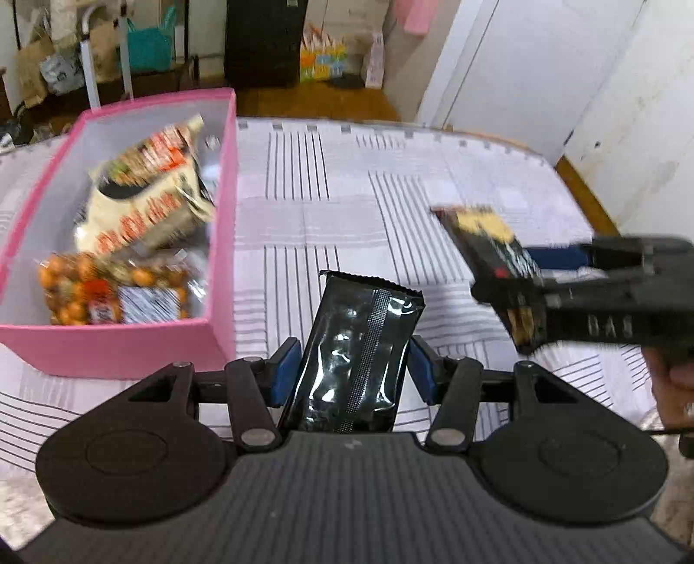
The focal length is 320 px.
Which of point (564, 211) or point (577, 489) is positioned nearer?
point (577, 489)

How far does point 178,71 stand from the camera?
1.075m

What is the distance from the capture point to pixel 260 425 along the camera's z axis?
0.214ft

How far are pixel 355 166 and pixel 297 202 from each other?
0.366 ft

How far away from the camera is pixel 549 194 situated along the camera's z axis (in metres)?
0.512

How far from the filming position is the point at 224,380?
9.1 centimetres

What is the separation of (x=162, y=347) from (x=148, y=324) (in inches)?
1.15

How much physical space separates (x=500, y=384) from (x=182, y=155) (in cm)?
29.3

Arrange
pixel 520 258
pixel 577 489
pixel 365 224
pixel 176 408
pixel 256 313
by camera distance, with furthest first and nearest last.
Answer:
pixel 365 224 → pixel 256 313 → pixel 520 258 → pixel 176 408 → pixel 577 489

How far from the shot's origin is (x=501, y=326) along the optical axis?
1.068 feet

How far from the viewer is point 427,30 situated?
3.546ft

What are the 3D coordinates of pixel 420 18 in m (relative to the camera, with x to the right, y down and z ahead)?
(0.294, -1.053, 1.045)

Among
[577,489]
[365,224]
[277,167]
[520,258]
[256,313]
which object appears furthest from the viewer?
[277,167]

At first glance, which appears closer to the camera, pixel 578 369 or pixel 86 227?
pixel 86 227

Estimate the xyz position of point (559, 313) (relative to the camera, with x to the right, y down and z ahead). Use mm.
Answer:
(84, 18, 110)

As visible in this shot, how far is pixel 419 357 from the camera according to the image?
0.121m

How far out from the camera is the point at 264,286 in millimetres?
304

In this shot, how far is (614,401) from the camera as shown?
0.293 m

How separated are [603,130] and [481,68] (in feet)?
2.673

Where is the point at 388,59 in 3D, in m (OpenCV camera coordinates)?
(0.203, -1.112, 1.462)

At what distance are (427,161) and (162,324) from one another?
1.457 feet

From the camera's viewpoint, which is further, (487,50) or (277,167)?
(487,50)

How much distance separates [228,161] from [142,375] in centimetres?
19.9
